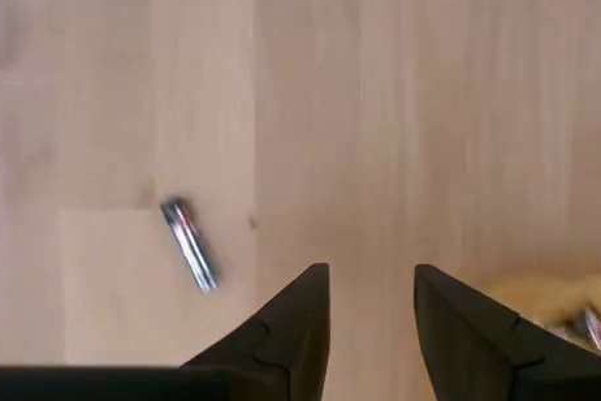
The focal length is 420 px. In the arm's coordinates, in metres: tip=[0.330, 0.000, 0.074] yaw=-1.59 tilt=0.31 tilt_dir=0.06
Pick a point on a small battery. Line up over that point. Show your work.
Small battery: at (177, 214)
Spot straight below the gripper: (367, 249)
Offset right in the image ≈ -0.086 m
Offset up in the image ≈ 0.016 m
Image right, in the arm's axes = (cos(yaw), sin(yaw)) = (cos(-1.59), sin(-1.59)) = (-0.019, -1.000)
Image up, in the arm's axes = (-sin(yaw), cos(yaw)) = (1.000, -0.019)
Move = offset right × image right + offset up × image up = -0.086 × (-0.019, -1.000) + 0.016 × (1.000, -0.019) = (0.018, 0.086) m
Goal = tip + move = (0.330, 0.000) + (0.018, 0.086) = (0.348, 0.086) m
Distance to move = √(0.018² + 0.086²) = 0.088 m
Lined up to begin with (within 0.02 m)? 0.088 ≥ 0.02, so no
